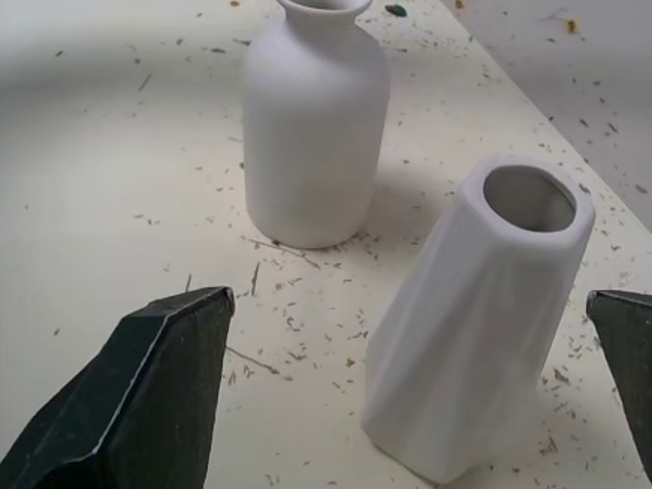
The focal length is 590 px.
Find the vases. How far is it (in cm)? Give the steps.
Pixel: (468, 322)
Opposite edges: (403, 285), (551, 346)
Size in the image = √((551 − 403)² + (346 − 285)²) = 160 px
Physical size ≈ 5.6 cm
Distance = focal length × physical size ÷ size in the image = 590 × 5.6 ÷ 160 = 20.6 cm
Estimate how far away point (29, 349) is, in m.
0.278
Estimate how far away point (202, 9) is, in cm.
50.3
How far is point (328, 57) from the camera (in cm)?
26.2
